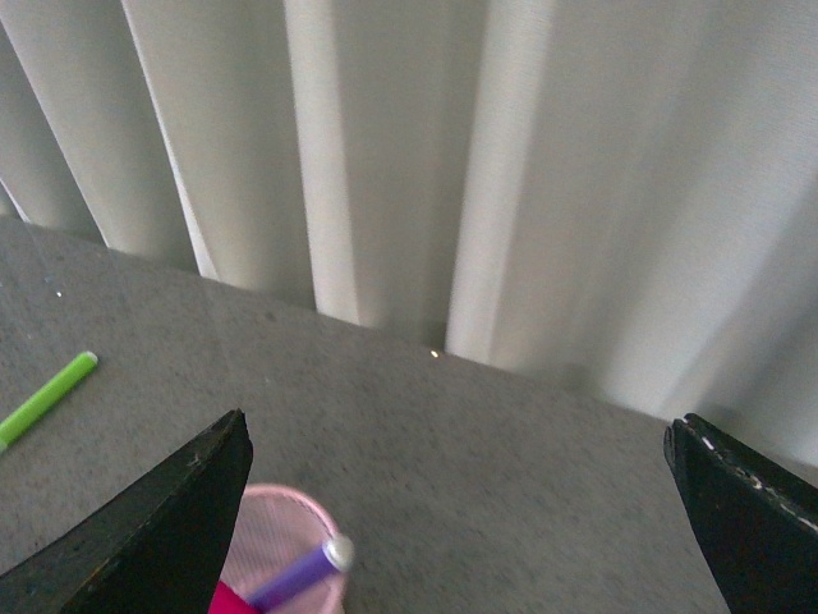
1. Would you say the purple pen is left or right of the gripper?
Left.
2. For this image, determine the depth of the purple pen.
0.240 meters.
